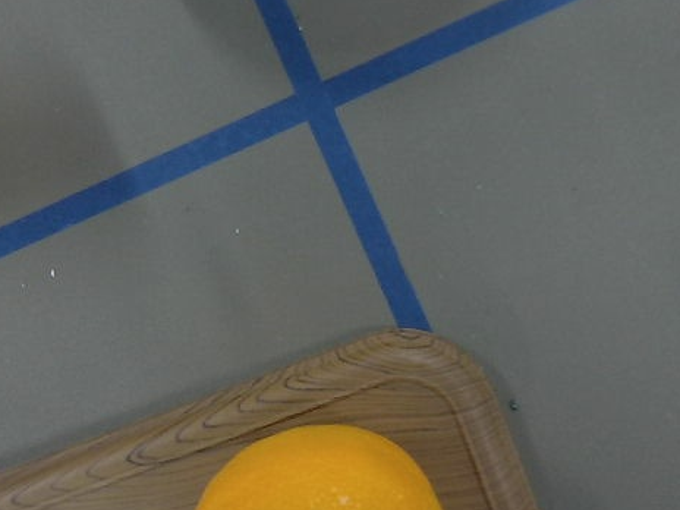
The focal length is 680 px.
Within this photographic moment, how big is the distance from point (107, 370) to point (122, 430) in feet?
0.071

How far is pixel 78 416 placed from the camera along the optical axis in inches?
9.22

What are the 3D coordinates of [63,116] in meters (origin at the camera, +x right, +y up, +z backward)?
(-0.097, 0.048, -0.238)

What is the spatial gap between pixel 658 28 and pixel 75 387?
0.762 ft

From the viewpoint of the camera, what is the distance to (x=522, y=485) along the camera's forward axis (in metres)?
0.217

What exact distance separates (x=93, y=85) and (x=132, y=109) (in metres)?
0.016

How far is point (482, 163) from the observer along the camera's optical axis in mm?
231

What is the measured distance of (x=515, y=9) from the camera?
0.760 feet

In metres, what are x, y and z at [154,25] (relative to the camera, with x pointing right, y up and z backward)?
(-0.064, 0.079, -0.238)

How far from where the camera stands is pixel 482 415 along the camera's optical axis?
0.216 meters

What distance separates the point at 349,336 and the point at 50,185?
4.60 inches

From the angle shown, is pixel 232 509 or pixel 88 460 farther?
pixel 88 460

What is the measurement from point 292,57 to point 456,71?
5.6 centimetres

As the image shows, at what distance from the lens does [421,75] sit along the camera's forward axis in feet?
0.763

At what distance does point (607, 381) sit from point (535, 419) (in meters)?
0.027

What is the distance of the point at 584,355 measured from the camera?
0.227 m

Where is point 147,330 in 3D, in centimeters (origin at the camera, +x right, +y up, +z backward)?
(-6.7, -2.6, -23.4)

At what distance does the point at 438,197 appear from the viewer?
23.1 cm

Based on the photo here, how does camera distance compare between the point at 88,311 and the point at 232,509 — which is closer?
the point at 232,509

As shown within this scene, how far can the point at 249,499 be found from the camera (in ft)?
0.563

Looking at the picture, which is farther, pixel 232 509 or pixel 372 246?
pixel 372 246
